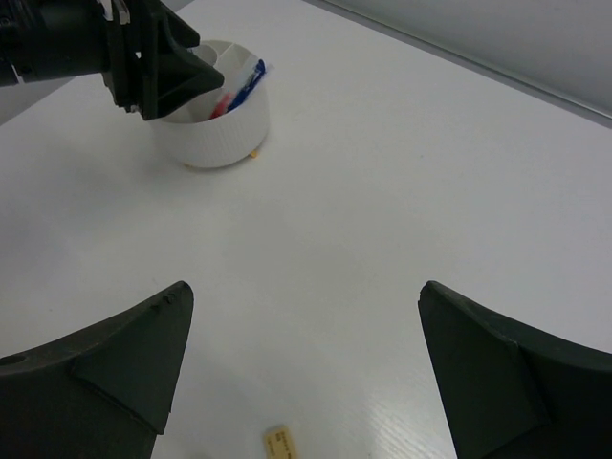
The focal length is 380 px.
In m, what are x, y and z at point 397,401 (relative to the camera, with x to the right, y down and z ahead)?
(0.079, 0.154, 0.340)

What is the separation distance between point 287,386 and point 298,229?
6.68 inches

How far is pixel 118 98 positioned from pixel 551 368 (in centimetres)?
32.6

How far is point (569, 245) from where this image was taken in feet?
1.330

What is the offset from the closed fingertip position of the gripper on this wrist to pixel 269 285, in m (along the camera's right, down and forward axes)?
(-0.043, 0.034, 0.255)

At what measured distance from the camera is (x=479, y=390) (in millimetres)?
98

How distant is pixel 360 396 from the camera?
1.129ft

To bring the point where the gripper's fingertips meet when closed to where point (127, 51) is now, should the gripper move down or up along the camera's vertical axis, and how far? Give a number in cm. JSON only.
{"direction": "up", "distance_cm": 15.4}

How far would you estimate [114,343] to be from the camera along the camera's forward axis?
8.9cm

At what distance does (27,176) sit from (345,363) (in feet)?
1.593

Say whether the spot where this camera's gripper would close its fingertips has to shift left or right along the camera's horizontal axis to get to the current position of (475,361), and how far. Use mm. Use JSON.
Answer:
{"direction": "right", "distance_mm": 46}

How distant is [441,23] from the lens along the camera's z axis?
2.003 feet

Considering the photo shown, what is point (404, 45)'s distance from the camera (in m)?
0.591

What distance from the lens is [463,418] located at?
10.8 centimetres

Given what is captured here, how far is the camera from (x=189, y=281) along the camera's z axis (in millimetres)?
412

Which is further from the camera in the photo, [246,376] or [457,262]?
[457,262]

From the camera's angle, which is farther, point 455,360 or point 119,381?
point 455,360

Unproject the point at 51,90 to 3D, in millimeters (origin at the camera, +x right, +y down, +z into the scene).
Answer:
(-454, -248, 650)

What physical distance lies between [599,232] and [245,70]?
0.426 metres

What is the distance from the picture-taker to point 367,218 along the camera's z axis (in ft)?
1.436

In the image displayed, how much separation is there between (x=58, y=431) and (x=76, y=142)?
1.857ft

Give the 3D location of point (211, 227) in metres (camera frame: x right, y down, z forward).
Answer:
(-0.117, -0.006, 0.445)

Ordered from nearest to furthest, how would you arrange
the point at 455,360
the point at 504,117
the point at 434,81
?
the point at 455,360 < the point at 504,117 < the point at 434,81

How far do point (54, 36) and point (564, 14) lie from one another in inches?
23.22

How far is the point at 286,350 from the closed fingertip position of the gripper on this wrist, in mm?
240

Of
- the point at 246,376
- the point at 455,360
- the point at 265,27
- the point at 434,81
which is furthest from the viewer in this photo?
the point at 265,27
